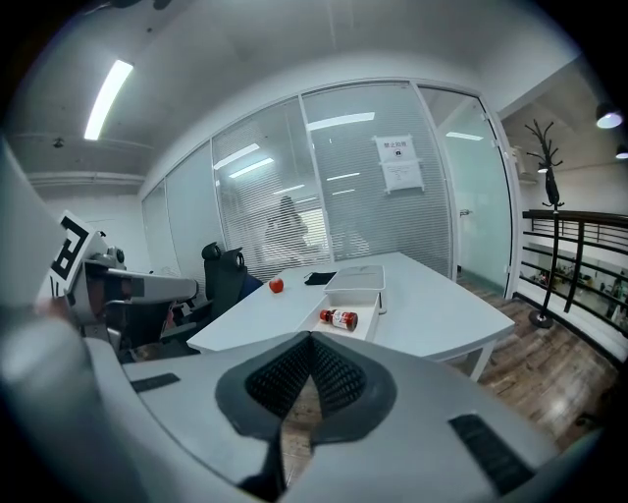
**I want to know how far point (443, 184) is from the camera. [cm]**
93 cm

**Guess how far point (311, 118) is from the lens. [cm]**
103 cm

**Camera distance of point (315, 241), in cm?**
123 cm

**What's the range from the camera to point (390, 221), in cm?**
108 cm

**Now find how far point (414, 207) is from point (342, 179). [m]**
0.62 m

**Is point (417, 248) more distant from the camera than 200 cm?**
no

